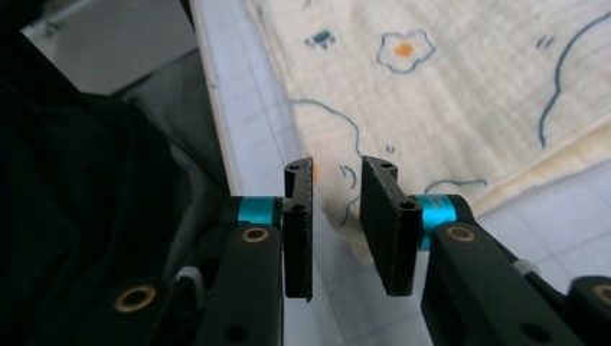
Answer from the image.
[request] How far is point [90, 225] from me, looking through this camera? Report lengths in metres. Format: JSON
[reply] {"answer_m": 0.214}
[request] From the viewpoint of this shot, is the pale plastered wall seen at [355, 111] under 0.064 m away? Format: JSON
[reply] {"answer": null}
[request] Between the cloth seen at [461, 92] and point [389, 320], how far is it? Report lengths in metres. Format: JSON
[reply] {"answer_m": 0.096}
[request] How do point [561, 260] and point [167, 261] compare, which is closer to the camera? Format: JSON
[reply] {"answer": "point [561, 260]"}
